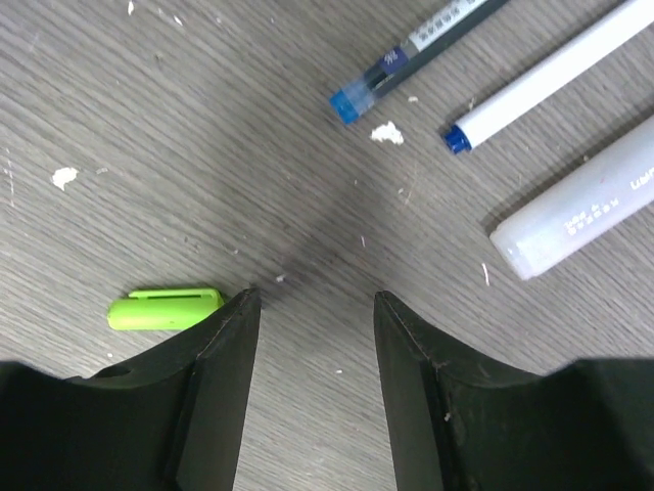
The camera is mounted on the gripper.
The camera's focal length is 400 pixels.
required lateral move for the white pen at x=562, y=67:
Right.
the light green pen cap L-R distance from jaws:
Left: 6 cm.
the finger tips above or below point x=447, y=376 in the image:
Above.
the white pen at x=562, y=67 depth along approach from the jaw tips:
3 cm.
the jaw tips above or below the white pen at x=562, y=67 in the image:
Below.
